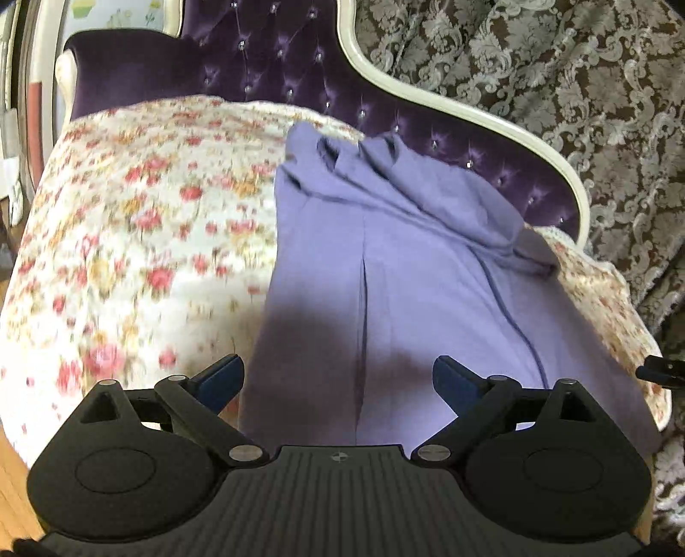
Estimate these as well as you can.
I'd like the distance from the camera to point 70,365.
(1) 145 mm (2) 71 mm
1
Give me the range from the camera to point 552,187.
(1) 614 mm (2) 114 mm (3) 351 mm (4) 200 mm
1
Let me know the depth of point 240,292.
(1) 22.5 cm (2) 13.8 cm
1
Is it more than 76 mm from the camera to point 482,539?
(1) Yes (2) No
2
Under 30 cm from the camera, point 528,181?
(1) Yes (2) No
2
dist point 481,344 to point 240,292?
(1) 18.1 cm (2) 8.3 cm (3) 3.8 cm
1
